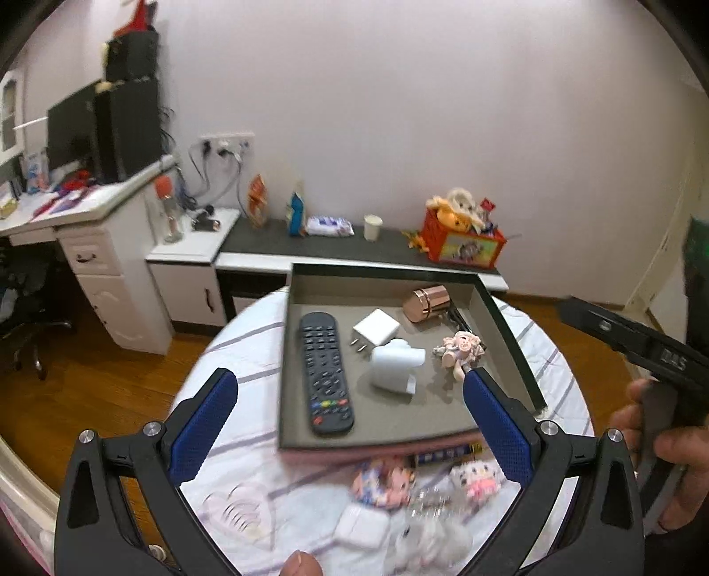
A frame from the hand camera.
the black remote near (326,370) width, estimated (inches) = 1.7
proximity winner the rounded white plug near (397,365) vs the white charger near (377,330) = rounded white plug
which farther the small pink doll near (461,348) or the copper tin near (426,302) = copper tin
